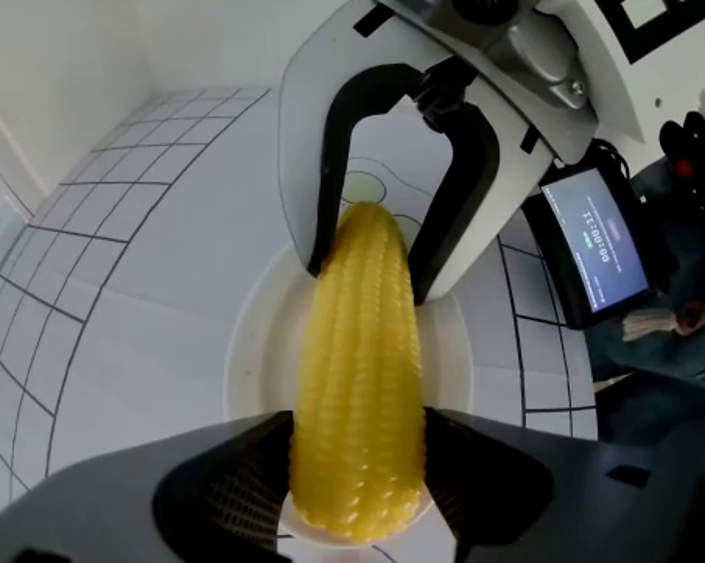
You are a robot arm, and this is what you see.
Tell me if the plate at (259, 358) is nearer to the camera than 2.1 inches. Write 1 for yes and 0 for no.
0
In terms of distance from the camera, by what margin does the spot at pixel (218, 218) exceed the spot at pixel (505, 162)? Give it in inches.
3.2 inches
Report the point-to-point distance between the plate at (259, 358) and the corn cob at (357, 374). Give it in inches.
2.3 inches
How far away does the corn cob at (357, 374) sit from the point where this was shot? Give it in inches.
2.9 inches
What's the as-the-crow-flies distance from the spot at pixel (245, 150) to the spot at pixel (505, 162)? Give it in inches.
8.8 inches
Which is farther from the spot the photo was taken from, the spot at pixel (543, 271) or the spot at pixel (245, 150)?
The spot at pixel (245, 150)
